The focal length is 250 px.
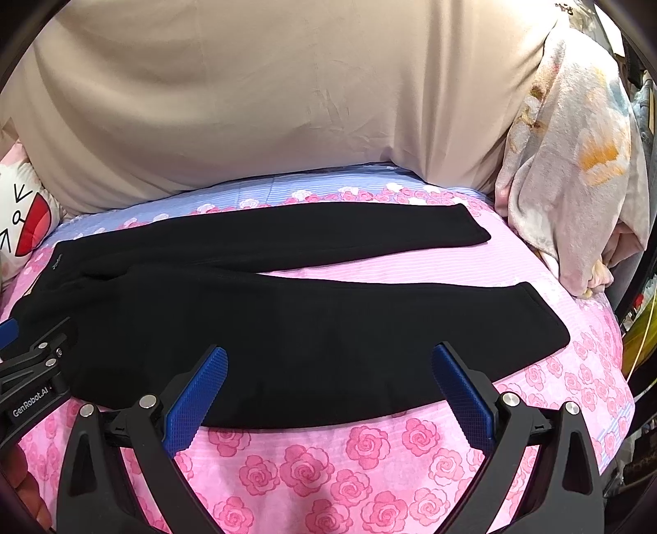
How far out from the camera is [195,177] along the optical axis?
18.08 inches

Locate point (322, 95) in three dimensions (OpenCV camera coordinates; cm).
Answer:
(-1.0, -31.6, 36.3)

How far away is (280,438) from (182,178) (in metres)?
0.522

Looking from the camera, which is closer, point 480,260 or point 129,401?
point 129,401

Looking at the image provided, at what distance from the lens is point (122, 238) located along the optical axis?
353 millimetres

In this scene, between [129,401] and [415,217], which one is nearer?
[129,401]

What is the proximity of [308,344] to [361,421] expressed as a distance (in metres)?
0.085

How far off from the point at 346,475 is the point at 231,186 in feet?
1.814

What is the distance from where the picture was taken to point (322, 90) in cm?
35.5

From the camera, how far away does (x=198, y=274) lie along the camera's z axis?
274 millimetres

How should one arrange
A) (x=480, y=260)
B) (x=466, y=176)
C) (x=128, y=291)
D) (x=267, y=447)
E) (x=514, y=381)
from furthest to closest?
(x=466, y=176) > (x=480, y=260) > (x=128, y=291) > (x=514, y=381) > (x=267, y=447)

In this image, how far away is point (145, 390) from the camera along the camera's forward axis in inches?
6.69

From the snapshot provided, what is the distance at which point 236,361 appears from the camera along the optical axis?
206mm

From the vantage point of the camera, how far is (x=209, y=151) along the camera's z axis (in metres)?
0.405

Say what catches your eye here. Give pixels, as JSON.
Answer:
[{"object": "floral blanket", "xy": [575, 180]}]

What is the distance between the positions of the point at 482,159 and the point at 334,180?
37.4 centimetres

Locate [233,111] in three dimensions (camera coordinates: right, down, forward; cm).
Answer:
(-16.4, -28.5, 34.8)

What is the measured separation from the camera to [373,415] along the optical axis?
0.174 metres
